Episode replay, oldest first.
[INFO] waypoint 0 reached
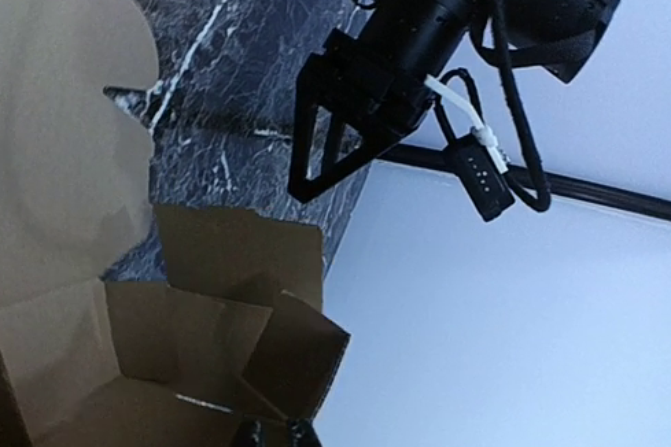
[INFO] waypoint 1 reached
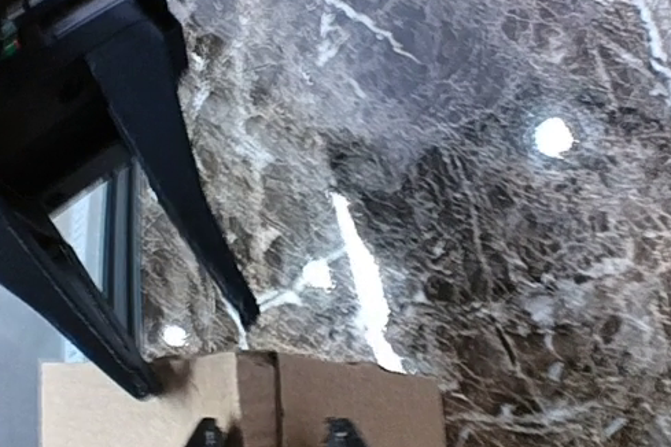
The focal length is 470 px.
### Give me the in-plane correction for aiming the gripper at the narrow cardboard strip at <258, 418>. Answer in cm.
0.4 cm to the left; 0.5 cm up

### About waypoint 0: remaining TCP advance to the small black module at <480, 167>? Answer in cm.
About 18.1 cm

